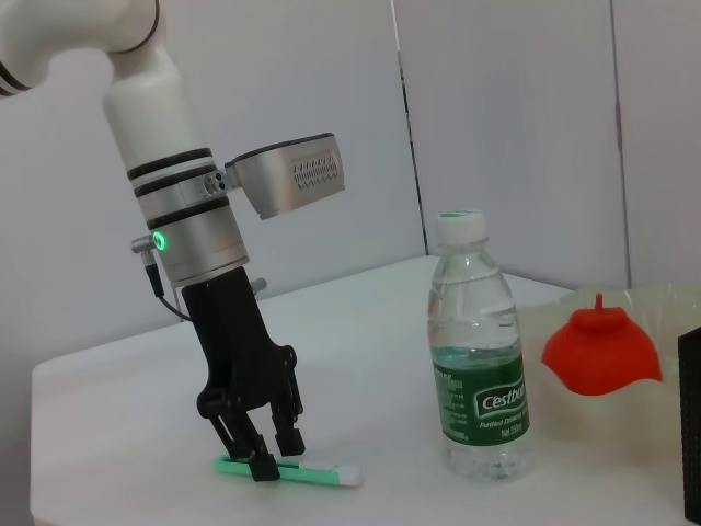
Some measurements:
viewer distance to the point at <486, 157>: 34.9 in.
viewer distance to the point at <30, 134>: 33.0 in.
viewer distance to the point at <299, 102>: 37.4 in.
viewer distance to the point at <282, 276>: 39.1 in.
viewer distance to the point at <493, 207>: 35.5 in.
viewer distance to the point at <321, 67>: 37.5 in.
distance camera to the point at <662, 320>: 22.8 in.
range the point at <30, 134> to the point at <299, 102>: 13.9 in.
